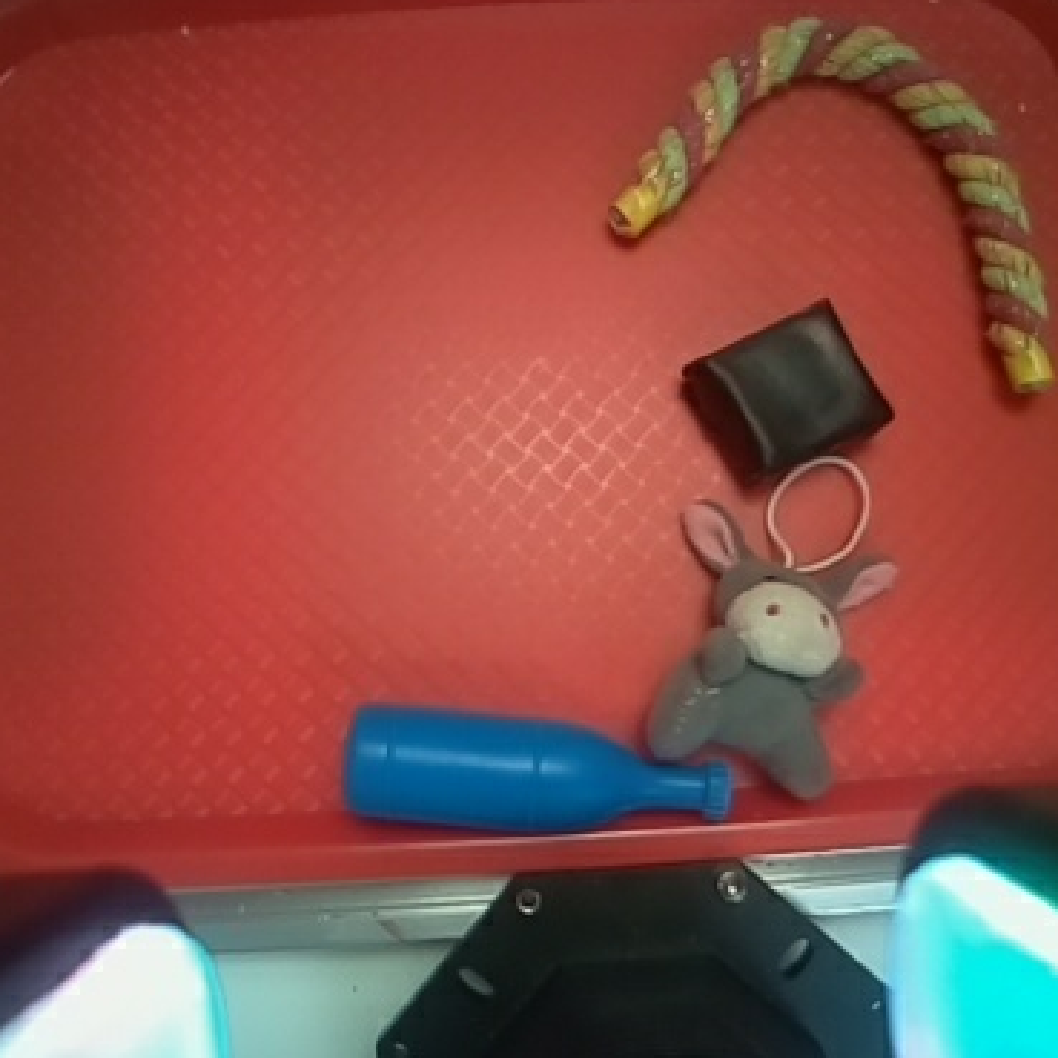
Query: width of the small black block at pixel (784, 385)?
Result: Roughly 0.049 meters
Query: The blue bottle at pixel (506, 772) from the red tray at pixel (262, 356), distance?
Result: Roughly 0.153 meters
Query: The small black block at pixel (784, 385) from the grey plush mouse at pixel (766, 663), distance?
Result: Roughly 0.084 meters
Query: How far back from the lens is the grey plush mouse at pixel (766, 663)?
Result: Roughly 0.265 meters
